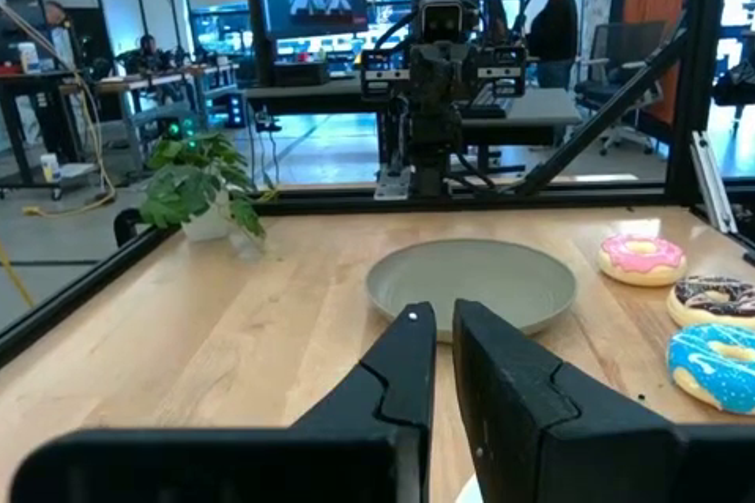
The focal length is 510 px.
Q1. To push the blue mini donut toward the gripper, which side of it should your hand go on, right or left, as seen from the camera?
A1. right

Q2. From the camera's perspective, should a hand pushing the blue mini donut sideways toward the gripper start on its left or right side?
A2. right

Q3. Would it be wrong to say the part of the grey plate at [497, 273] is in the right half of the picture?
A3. no

